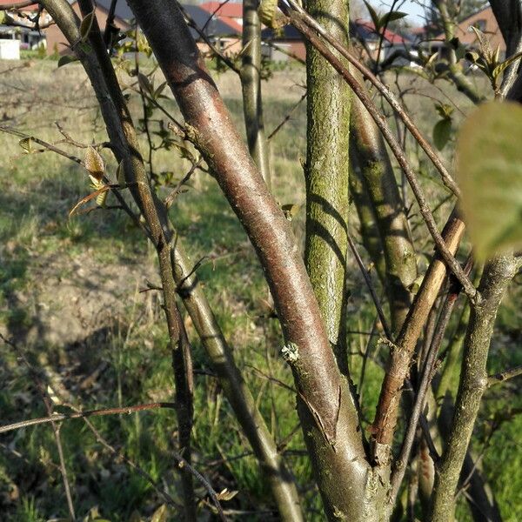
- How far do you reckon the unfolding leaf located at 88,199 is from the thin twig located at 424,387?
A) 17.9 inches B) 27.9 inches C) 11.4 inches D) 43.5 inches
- A
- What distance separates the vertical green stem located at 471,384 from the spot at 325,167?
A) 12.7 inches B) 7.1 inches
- A
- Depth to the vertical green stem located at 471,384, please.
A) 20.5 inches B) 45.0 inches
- B
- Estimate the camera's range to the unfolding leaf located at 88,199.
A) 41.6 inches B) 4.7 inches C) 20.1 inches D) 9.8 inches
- A
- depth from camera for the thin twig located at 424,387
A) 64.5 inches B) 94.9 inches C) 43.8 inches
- C
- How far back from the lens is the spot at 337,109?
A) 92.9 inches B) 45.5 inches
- B
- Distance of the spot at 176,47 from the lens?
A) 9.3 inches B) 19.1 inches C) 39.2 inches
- C
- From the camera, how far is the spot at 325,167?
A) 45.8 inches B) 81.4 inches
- A
